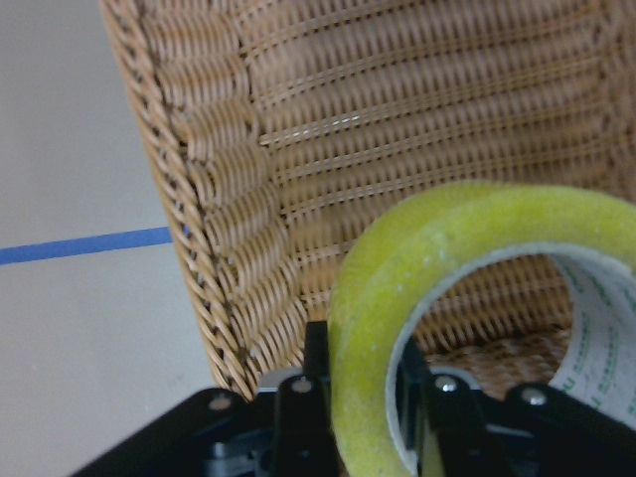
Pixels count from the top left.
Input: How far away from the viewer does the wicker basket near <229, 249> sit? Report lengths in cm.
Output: 21.6
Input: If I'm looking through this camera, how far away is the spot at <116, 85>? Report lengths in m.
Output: 0.262
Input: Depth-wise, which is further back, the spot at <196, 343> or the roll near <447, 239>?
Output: spot at <196, 343>
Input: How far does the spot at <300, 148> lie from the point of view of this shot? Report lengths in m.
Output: 0.248
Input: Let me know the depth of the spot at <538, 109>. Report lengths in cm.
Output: 24.0
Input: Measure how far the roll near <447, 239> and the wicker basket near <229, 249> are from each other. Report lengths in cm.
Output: 12.5
